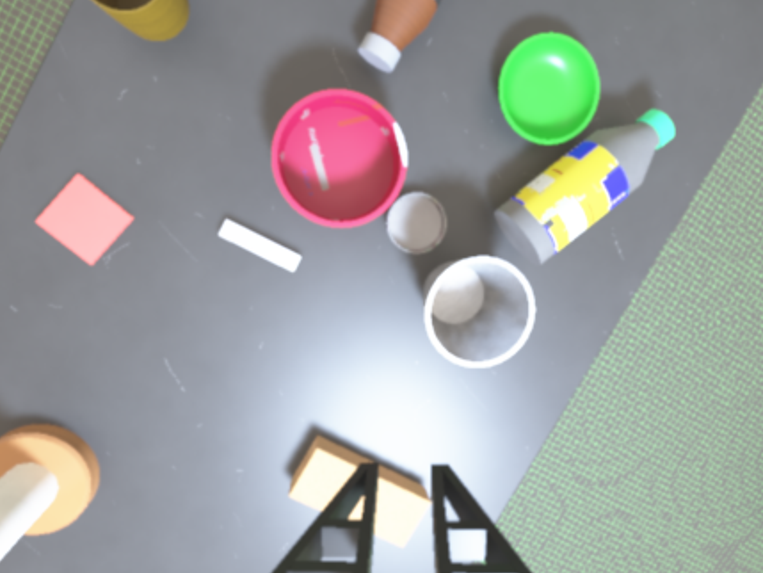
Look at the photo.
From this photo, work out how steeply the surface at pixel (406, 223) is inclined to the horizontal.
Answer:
0 degrees.
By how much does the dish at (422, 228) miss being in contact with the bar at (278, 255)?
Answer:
7.7 centimeters.
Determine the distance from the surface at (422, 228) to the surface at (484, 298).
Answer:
8.4 centimeters.
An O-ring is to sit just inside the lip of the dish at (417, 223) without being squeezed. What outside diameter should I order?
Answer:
4.8 centimeters.
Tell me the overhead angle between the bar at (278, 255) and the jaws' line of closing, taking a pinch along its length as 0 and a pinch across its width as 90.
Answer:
27 degrees.
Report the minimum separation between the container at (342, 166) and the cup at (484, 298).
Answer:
6.4 centimeters.
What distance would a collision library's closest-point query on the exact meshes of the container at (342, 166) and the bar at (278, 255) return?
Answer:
3.4 centimeters.
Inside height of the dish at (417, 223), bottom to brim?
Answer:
0.8 centimeters.
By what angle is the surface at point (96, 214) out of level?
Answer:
0 degrees.
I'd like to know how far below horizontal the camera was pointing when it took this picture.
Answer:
79 degrees.
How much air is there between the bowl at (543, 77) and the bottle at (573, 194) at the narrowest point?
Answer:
0.8 centimeters.
